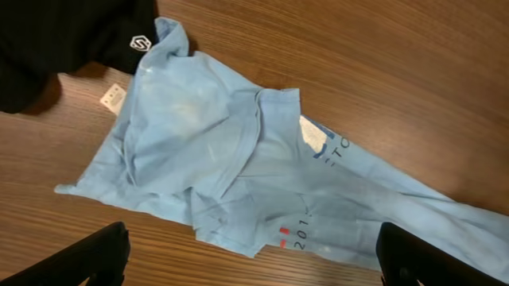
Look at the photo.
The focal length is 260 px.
Describe the small white logo's position with the gripper's fingertips as the reference point: three values x, y, z in cm, camera axes x right, y up, z backward.
=> [-11.4, 13.4, -16.2]
